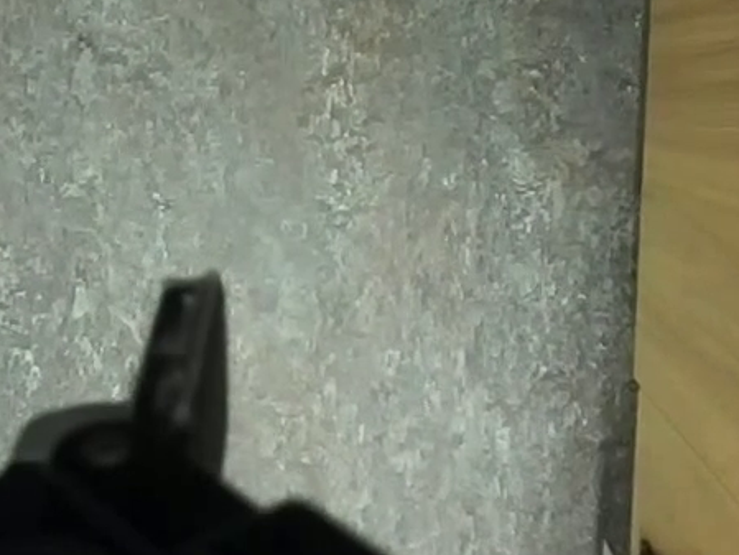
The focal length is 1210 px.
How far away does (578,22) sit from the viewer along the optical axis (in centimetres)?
88.6

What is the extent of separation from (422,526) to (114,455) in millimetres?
846

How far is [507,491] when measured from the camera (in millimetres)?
937

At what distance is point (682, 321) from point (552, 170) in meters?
0.239

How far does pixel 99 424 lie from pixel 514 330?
2.663 feet

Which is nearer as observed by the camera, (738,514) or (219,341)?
(219,341)

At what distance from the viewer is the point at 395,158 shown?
2.960 ft

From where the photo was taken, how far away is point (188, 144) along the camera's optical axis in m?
0.904

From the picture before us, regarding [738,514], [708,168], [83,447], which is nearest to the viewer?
[83,447]

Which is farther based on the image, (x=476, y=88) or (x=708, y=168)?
(x=476, y=88)

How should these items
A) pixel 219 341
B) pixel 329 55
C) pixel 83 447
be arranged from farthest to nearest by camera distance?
1. pixel 329 55
2. pixel 219 341
3. pixel 83 447

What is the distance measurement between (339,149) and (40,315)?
26.5cm

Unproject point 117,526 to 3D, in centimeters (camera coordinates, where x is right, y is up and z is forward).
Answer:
(-2.2, -2.2, 10.6)

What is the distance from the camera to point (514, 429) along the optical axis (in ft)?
3.050

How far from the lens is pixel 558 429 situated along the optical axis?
0.929 m

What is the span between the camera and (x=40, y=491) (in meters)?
0.115

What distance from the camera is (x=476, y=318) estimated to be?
3.013 ft

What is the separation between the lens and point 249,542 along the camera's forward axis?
0.317 ft

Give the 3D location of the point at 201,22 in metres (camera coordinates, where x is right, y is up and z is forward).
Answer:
(-0.126, 0.192, 0.890)

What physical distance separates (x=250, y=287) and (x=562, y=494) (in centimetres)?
28.2

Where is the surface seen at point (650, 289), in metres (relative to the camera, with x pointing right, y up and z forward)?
(0.174, -0.006, 0.762)

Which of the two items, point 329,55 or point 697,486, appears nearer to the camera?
point 697,486
